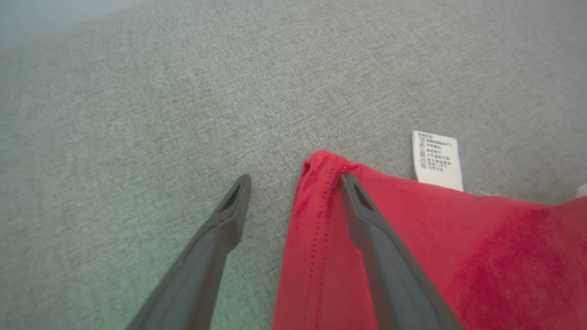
**Question:** What's the z-distance of the surface at (474, 122) from the camera?
**Answer:** 13.7 centimetres from the camera.

**Question:** What's the camera's distance to the surface at (206, 119)?
**Answer:** I'd estimate 11.7 centimetres.

**Question:** How much further from the camera does the surface at (156, 24) appear to be than the surface at (213, 157)?
**Answer:** That's about 2.9 centimetres.

**Question:** Checking: how far is the surface at (59, 193) from my camera right now?
**Answer:** Its depth is about 9.7 centimetres.

